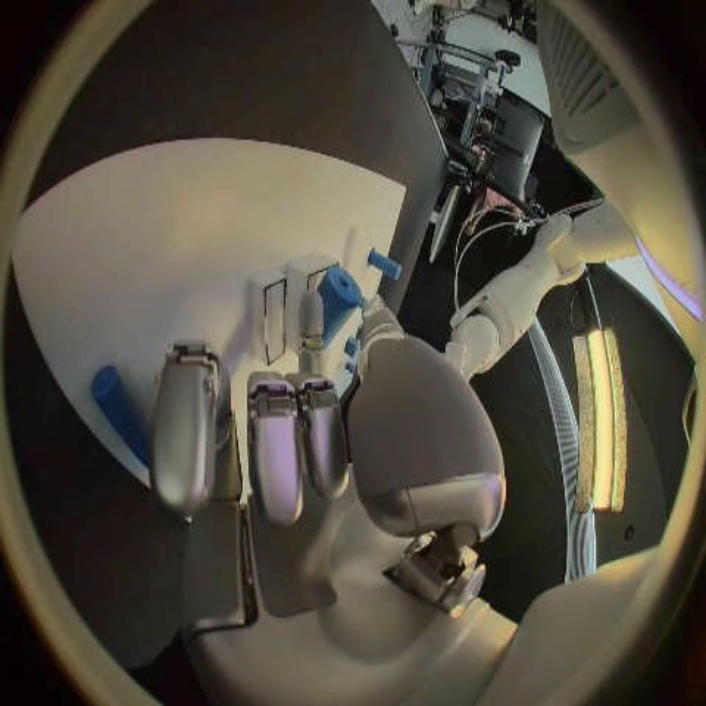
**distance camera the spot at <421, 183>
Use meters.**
0.337

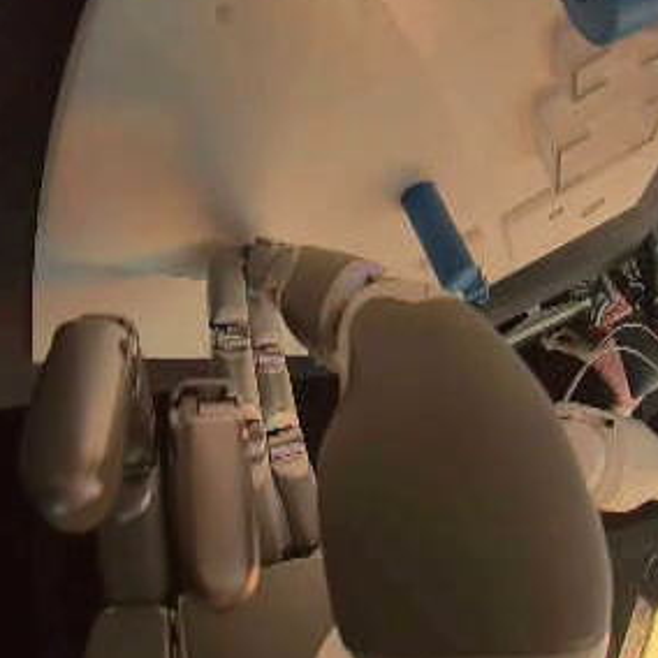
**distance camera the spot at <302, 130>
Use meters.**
0.100

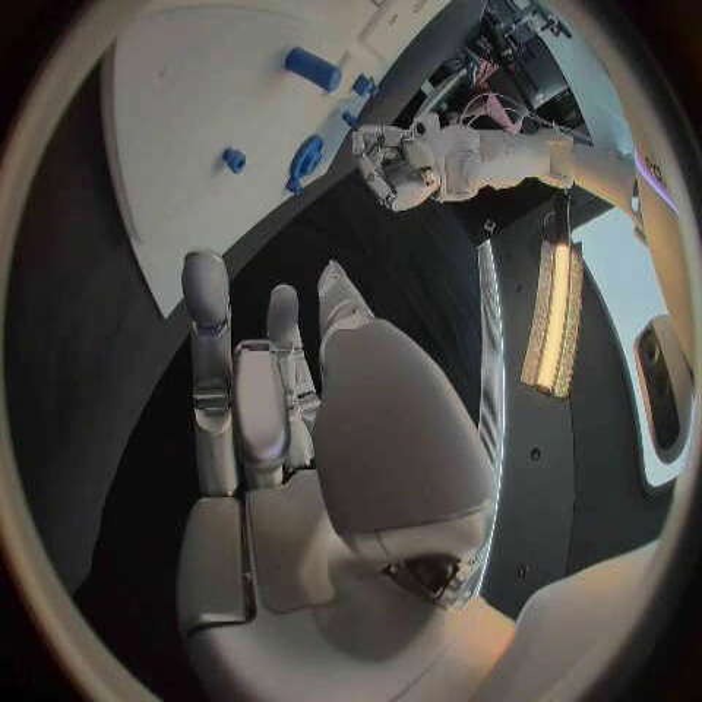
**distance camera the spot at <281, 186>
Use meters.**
0.252

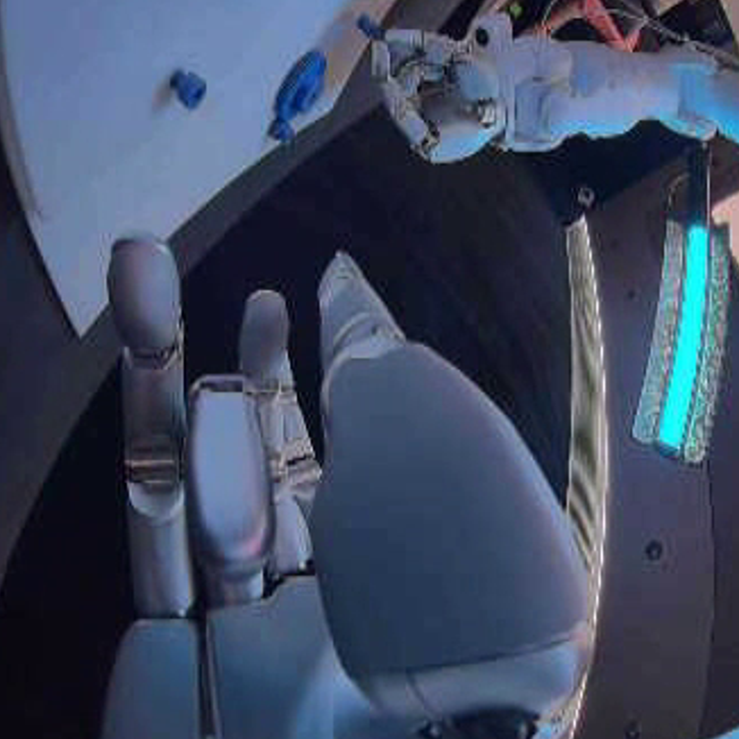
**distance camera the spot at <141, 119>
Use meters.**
0.110

